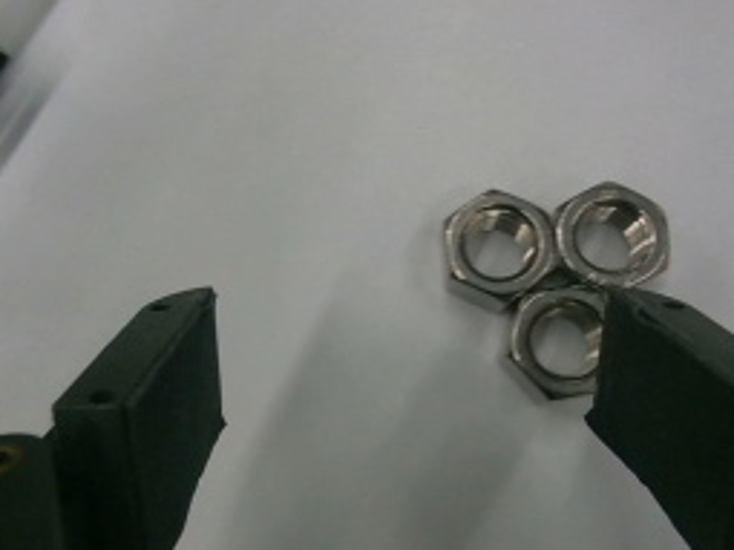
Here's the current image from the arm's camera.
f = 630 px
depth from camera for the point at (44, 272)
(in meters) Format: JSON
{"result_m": 0.140}
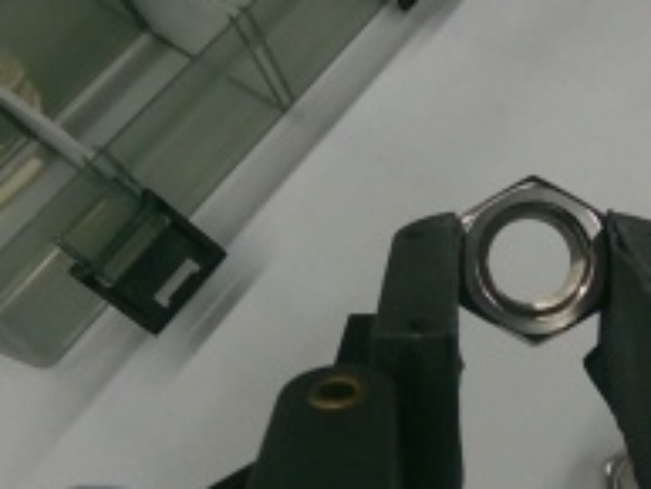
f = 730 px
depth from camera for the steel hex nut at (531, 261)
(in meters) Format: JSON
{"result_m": 0.182}
